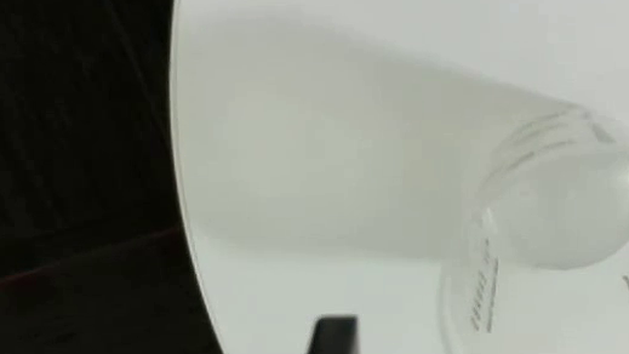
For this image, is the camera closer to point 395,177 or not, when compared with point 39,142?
Yes
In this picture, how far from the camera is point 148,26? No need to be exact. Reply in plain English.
Around 41 inches.
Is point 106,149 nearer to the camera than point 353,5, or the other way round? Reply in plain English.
Point 353,5 is nearer.
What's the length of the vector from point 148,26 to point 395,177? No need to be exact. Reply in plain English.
My estimate is 29 inches.
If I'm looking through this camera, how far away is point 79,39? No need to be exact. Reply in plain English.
41 inches or so.
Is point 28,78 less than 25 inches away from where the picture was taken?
No
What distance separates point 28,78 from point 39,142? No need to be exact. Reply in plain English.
About 3 inches.
